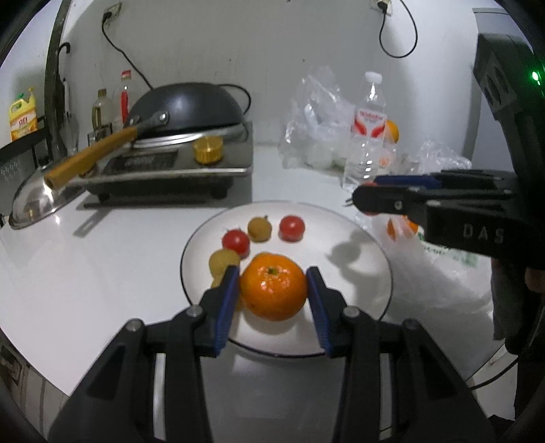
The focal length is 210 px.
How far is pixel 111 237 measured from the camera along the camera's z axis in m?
0.21

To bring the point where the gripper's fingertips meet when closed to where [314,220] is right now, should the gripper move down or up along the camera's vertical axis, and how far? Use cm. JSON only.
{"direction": "up", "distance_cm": 3.4}

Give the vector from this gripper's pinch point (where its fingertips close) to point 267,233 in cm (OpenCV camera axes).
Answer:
(-0.2, -2.2, 8.0)

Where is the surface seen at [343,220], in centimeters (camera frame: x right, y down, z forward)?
(8.0, 0.0, 21.8)

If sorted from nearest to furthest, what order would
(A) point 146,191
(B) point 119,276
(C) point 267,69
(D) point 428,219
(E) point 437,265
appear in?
(D) point 428,219, (B) point 119,276, (E) point 437,265, (A) point 146,191, (C) point 267,69

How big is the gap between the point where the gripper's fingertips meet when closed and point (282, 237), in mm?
88

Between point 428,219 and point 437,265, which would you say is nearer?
point 428,219

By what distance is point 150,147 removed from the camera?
27.7 centimetres

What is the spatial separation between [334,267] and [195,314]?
0.15 meters

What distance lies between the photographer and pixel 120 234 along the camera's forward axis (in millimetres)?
218

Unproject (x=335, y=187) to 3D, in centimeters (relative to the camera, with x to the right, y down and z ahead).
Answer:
(12.3, -6.3, 38.1)

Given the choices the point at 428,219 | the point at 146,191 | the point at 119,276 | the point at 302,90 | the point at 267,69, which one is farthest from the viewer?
the point at 267,69

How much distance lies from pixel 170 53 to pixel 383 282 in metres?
0.79

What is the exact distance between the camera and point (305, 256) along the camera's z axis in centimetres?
20.4

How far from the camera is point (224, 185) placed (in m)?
0.29

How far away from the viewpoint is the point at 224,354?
4.67 inches

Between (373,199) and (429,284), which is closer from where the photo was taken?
(373,199)

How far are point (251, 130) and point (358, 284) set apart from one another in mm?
376

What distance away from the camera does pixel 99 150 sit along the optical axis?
199 millimetres

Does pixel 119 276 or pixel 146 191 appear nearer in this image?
pixel 119 276

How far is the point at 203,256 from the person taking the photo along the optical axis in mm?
172

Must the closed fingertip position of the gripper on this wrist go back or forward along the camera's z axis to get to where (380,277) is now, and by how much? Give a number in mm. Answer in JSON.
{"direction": "forward", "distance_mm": 26}

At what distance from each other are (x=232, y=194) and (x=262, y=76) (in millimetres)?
456

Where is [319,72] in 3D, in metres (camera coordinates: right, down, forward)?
(0.116, -0.350, 0.396)

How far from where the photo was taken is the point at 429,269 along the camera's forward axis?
18.7cm

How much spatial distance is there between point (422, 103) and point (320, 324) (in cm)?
89.2

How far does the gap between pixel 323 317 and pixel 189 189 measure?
27.3 centimetres
